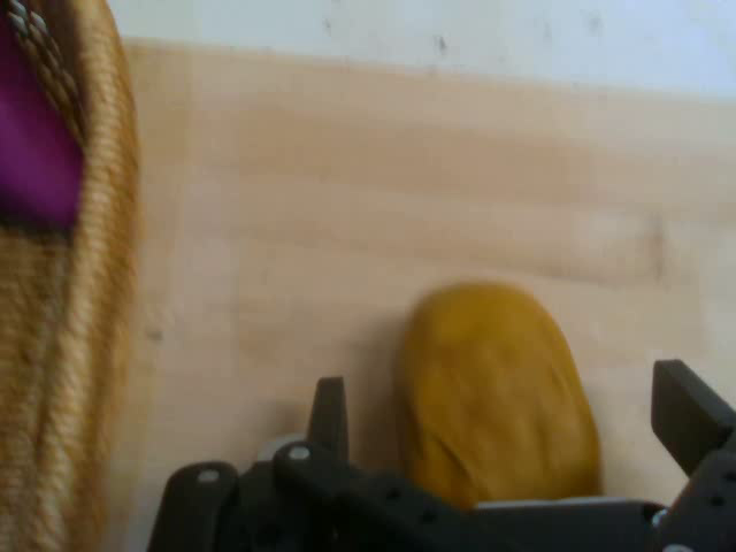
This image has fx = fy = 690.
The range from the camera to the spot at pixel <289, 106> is 24.3 cm.
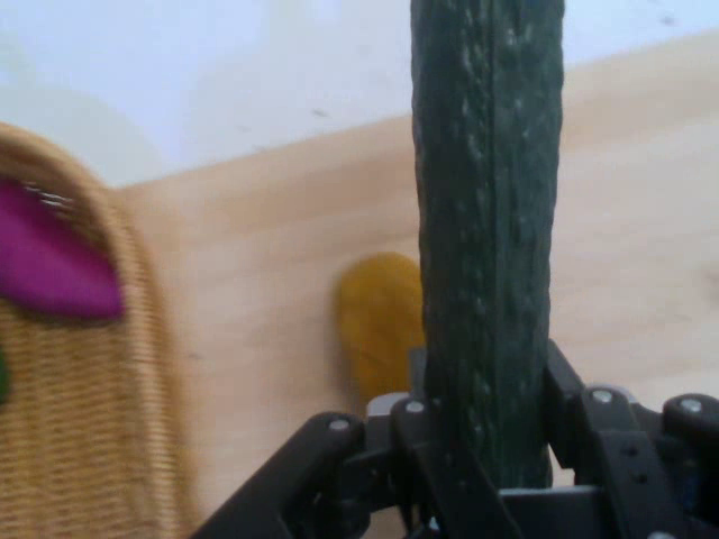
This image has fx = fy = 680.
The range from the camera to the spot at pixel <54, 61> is 40.2 cm.
